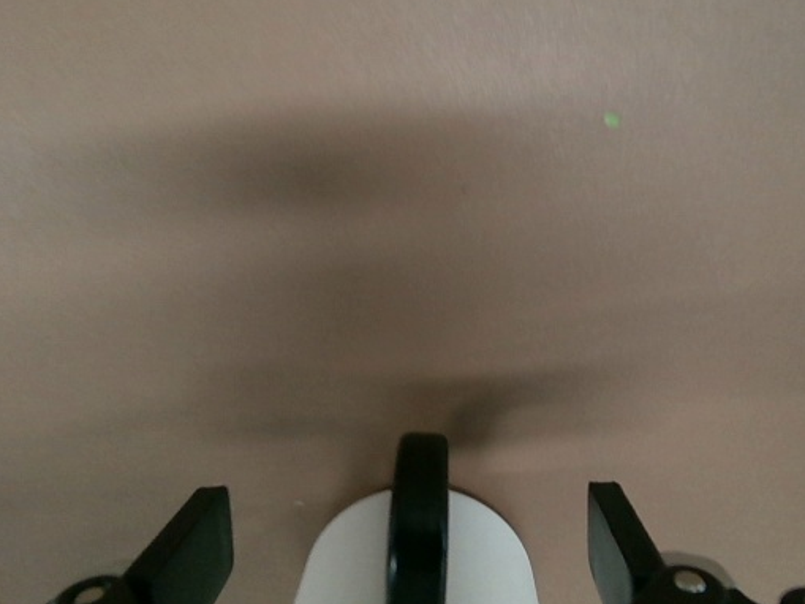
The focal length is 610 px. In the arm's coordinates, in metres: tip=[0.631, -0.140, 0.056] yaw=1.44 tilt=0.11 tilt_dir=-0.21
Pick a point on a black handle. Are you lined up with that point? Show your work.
Black handle: pixel (418, 555)
Where the gripper would land: (415, 444)
Gap right in the image ≈ 0.002 m
Gap up in the image ≈ -0.017 m
Image right, in the arm's axes = (cos(yaw), sin(yaw)) = (cos(1.44), sin(1.44)) = (0.130, 0.991)
Image up, in the arm's axes = (-sin(yaw), cos(yaw)) = (-0.991, 0.130)
Move = gap right × image right + gap up × image up = 0.002 × (0.130, 0.991) + (-0.017) × (-0.991, 0.130) = (0.017, 0.000) m
Target = tip + move = (0.631, -0.140) + (0.017, 0.000) = (0.648, -0.140) m
Distance to move = √(0.017² + 0.000²) = 0.017 m
Lined up (within 0.02 m)? 0.017 < 0.02, so yes
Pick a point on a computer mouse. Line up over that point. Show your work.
Computer mouse: pixel (476, 588)
Where the gripper would land: (415, 444)
Gap right in the image ≈ 0.019 m
Gap up in the image ≈ -0.042 m
Image right, in the arm's axes = (cos(yaw), sin(yaw)) = (cos(1.44), sin(1.44)) = (0.130, 0.991)
Image up, in the arm's axes = (-sin(yaw), cos(yaw)) = (-0.991, 0.130)
Move = gap right × image right + gap up × image up = 0.019 × (0.130, 0.991) + (-0.042) × (-0.991, 0.130) = (0.044, 0.013) m
Target = tip + move = (0.631, -0.140) + (0.044, 0.013) = (0.675, -0.127) m
Distance to move = √(0.044² + 0.013²) = 0.046 m
Lined up already (within 0.02 m)? 0.046 ≥ 0.02, so no
